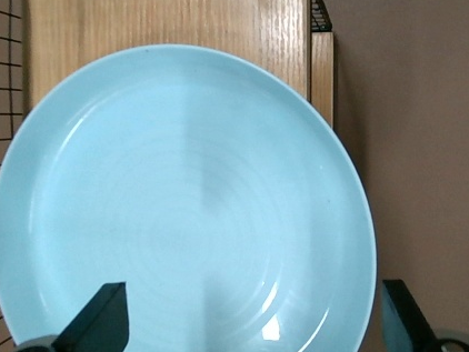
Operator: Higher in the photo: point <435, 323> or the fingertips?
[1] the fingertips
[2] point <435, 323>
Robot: 1
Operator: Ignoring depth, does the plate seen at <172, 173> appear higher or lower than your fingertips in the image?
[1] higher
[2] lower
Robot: 1
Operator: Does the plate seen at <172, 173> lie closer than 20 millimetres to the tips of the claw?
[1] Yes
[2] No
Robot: 2
